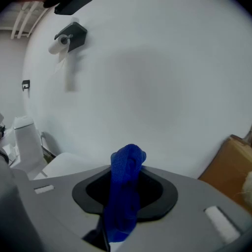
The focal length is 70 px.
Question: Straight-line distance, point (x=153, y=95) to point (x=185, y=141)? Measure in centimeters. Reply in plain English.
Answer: Looks like 23.4 cm.

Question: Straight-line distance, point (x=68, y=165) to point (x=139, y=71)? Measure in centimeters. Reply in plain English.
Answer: Looks like 43.6 cm.

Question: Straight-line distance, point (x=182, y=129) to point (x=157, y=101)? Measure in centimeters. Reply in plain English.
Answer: Looks like 15.0 cm.

